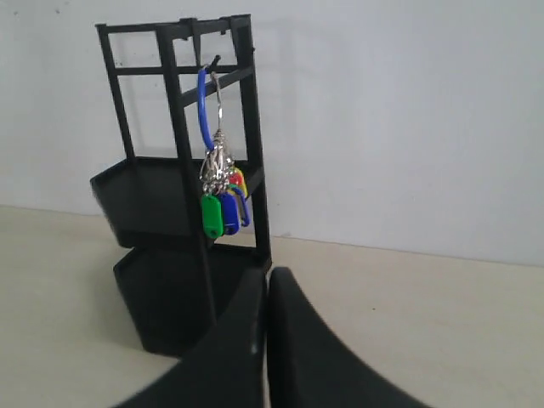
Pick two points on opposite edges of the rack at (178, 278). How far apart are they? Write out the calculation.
Real span ≈ 24.0 cm
Edge pixels: (93, 193), (264, 179)
Span in the image = sqrt((264 - 93)^2 + (193 - 179)^2) = 172 px
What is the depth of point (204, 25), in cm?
41.4
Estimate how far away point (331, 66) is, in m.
0.63
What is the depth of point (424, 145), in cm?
63.1
